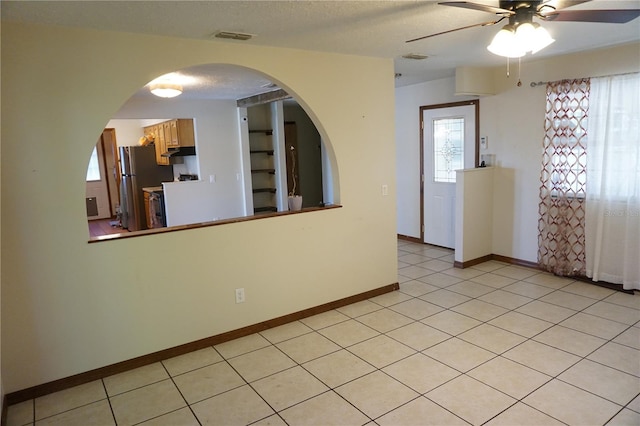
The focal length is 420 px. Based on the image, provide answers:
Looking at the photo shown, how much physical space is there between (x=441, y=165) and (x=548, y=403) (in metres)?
3.89

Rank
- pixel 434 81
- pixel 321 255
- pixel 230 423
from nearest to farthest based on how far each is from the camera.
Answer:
pixel 230 423 < pixel 321 255 < pixel 434 81

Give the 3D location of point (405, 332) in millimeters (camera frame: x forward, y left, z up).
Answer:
(3471, -708, -989)

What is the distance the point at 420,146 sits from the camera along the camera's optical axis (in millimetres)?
6117

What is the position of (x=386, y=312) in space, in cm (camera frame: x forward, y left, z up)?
(391, -62, -93)

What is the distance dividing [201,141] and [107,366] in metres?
4.21

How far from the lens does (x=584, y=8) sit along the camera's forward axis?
9.32 ft

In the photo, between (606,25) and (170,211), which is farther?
(170,211)

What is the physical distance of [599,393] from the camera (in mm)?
2533

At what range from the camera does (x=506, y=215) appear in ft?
17.3

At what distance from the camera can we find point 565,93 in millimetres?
4445

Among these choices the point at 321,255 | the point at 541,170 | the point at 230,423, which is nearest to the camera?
the point at 230,423

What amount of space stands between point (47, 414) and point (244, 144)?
192 inches

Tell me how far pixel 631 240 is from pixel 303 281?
3.22m

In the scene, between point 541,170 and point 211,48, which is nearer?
point 211,48

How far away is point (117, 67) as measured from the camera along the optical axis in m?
2.84

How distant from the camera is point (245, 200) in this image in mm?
6980

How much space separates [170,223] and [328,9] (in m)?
5.02

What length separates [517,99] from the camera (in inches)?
195

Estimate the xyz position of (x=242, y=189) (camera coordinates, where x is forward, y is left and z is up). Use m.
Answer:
(6.96, 1.29, 0.39)

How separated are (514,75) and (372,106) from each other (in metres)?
2.06

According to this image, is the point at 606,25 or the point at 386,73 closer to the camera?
the point at 606,25

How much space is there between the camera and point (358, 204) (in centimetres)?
412
